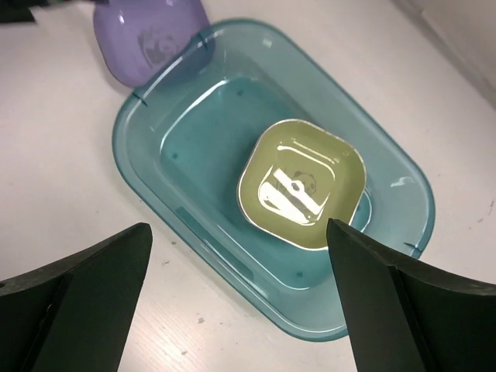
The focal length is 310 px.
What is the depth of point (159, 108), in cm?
37.6
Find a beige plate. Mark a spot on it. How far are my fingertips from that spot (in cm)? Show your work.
Where the fingertips would meet: pixel (238, 227), depth ≈ 14.9 cm
Beige plate: pixel (302, 180), depth ≈ 39.5 cm
Ahead = object depth - fingertip depth = 39.5 - 14.9 = 24.6 cm
Right of the fingertips ≈ 7.4 cm
Down from the fingertips ≈ -3.0 cm
Distance = √(ahead² + right² + down²) = √(24.6² + 7.4² + (-3.0)²) = 25.9 cm
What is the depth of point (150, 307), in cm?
39.3
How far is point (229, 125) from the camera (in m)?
0.423
